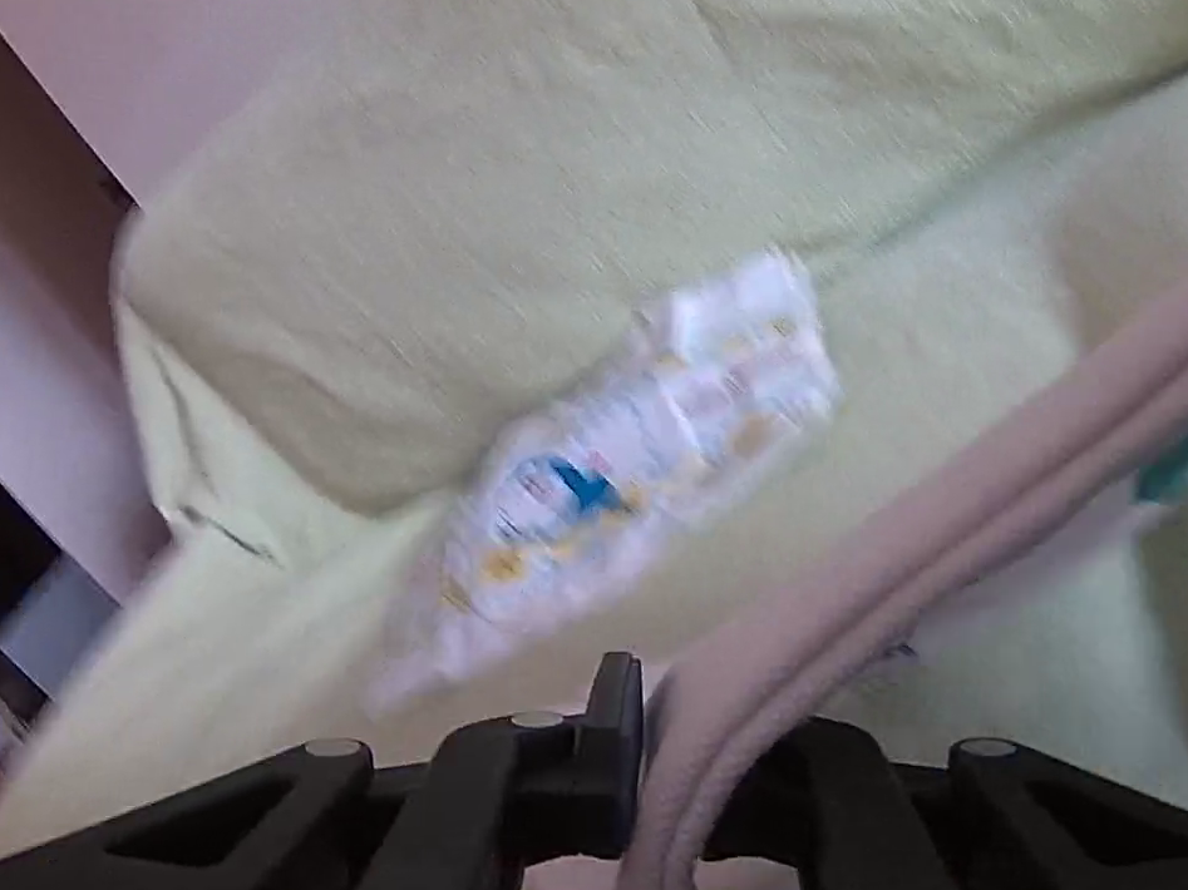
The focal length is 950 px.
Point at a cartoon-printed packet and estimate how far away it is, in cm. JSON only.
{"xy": [723, 375], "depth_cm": 58.1}
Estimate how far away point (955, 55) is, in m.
0.590
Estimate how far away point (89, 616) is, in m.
1.838
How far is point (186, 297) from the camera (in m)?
0.902
